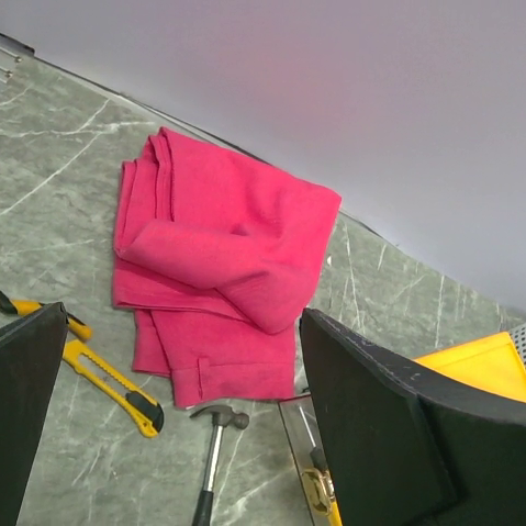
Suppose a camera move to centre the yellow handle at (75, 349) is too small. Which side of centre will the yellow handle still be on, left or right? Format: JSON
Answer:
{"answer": "left"}
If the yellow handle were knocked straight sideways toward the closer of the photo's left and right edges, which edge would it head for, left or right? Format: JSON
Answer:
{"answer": "left"}
